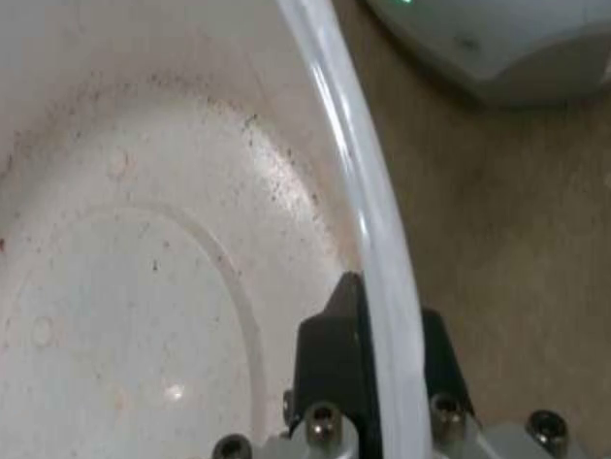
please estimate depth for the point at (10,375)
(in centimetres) 19.9
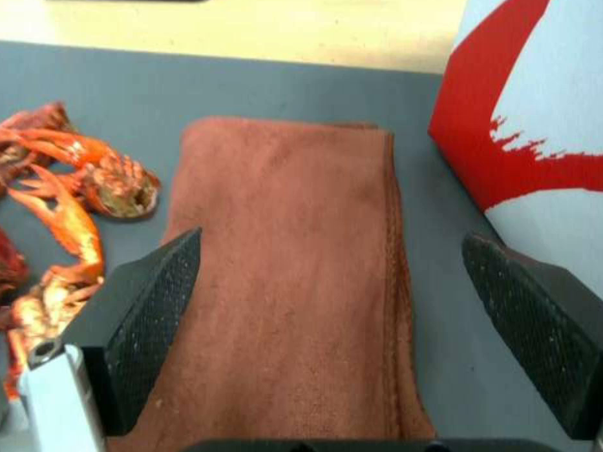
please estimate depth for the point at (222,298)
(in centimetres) 15.0
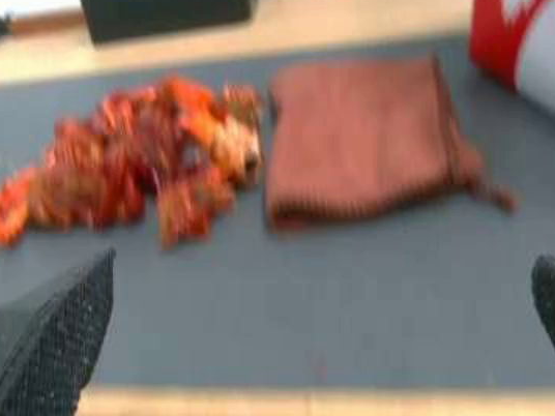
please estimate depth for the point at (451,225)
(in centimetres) 28.4
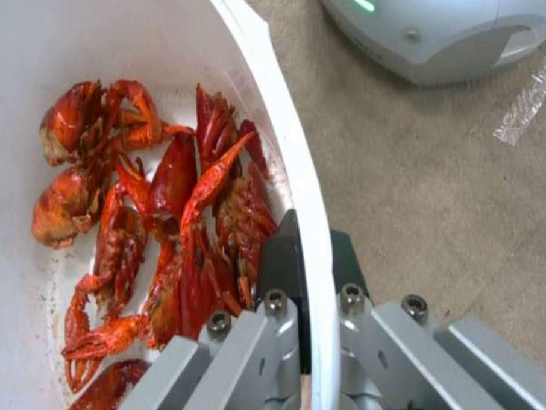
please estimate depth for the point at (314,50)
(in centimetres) 72.5
